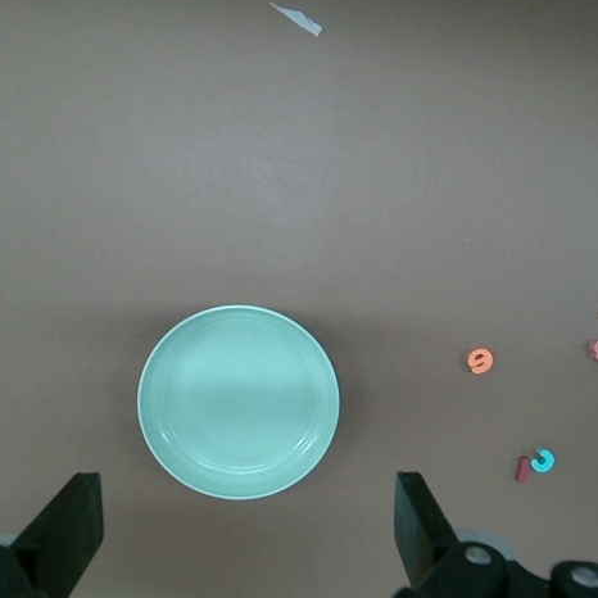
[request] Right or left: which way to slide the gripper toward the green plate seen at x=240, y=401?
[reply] left
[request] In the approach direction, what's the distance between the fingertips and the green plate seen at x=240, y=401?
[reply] 342 millimetres
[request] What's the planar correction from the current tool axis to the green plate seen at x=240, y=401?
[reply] left: 32 millimetres, down: 76 millimetres
